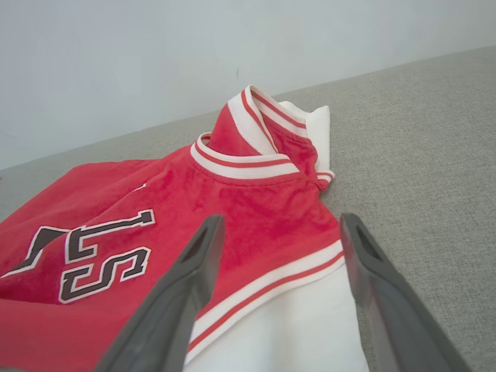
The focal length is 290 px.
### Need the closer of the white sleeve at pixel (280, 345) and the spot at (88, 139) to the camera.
The white sleeve at pixel (280, 345).

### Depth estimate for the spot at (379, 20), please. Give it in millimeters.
~451mm.

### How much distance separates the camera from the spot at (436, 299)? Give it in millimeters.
~137mm.

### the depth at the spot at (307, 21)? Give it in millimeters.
~472mm.

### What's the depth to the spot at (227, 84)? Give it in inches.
~22.1in.

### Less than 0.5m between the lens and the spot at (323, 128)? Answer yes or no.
Yes.

